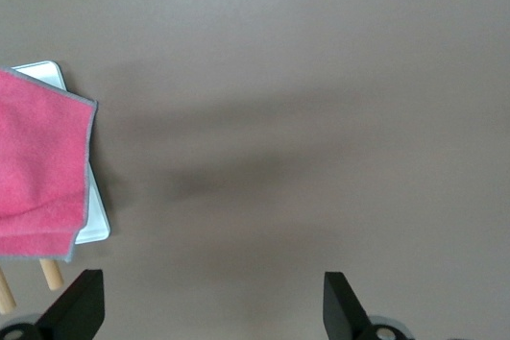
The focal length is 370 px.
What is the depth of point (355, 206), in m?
0.495
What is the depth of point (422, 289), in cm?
53.2
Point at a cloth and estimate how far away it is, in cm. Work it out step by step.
Position in the image: (9, 133)
Opposite edges: (8, 257), (13, 70)
Span in pixels = √((13 − 8)² + (257 − 70)²) = 187 px
Real span ≈ 18.4 cm
Depth = focal length × real span ÷ span in pixels = 370 × 18.4 ÷ 187 = 36.4 cm
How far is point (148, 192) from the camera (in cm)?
48.4
